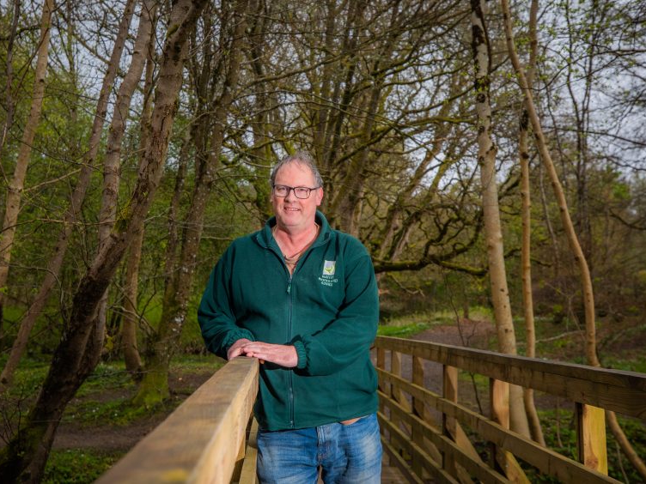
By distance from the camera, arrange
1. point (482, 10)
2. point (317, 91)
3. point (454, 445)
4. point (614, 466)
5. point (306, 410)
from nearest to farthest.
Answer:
point (306, 410), point (454, 445), point (482, 10), point (614, 466), point (317, 91)

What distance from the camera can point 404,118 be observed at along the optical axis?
369 inches

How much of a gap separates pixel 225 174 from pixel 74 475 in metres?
4.97

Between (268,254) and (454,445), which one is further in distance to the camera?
(454,445)

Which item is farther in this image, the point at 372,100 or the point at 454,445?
the point at 372,100

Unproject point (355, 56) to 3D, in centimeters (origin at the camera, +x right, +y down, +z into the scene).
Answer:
(50, -288, 785)

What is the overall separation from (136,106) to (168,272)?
2700 millimetres

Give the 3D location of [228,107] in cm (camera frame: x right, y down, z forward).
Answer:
(-134, -191, 716)

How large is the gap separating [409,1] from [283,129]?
9.50 ft

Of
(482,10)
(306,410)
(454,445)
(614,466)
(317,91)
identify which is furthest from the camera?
(317,91)

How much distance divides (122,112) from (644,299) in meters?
13.6

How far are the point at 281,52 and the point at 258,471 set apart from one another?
26.7 ft

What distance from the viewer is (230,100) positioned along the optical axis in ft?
21.8

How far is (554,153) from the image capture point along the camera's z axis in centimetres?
1013

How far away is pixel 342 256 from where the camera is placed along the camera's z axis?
2118mm

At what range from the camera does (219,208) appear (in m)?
10.8

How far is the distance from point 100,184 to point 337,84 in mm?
4835

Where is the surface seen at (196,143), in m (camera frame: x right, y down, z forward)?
(-1.97, -1.53, 7.80)

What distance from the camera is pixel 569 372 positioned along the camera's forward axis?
6.79ft

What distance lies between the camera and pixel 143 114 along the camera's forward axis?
5.60 metres

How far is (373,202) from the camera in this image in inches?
505

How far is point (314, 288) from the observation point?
205cm

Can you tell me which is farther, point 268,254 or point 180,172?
point 180,172
